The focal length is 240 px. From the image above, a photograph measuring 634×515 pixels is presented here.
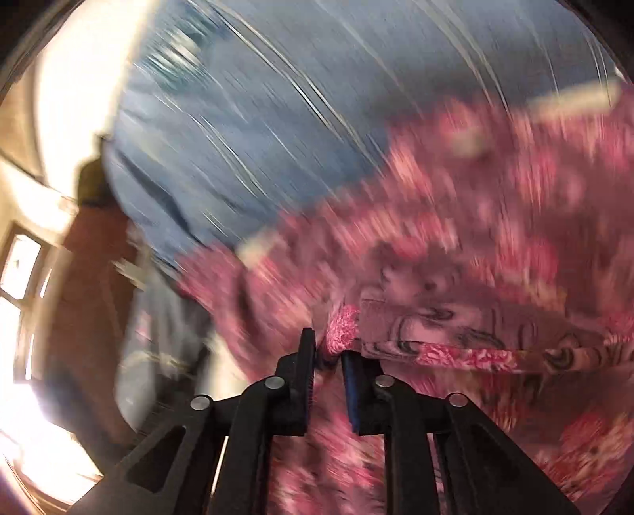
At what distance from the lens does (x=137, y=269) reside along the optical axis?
0.546m

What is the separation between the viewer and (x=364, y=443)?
0.111 meters

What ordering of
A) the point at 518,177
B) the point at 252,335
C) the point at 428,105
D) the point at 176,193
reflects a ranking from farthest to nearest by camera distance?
the point at 176,193, the point at 252,335, the point at 428,105, the point at 518,177

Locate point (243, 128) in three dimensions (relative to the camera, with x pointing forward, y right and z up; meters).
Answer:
(0.237, -0.089, 0.161)

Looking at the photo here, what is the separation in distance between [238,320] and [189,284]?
0.912 ft

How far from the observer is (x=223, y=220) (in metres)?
0.362

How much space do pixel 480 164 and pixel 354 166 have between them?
135 mm

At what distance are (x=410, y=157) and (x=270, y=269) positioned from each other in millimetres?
173

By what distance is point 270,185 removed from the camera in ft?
0.945

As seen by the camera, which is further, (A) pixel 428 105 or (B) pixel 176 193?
(B) pixel 176 193

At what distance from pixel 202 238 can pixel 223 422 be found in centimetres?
41.3

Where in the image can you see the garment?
(456, 345)

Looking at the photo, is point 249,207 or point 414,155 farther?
point 249,207

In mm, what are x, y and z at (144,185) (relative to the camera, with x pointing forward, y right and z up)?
(376, -350, 167)

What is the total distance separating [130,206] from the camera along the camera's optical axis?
0.445 meters

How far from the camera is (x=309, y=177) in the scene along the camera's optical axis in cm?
26.3

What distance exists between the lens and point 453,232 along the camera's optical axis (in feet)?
0.430

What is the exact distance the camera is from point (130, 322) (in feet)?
1.550
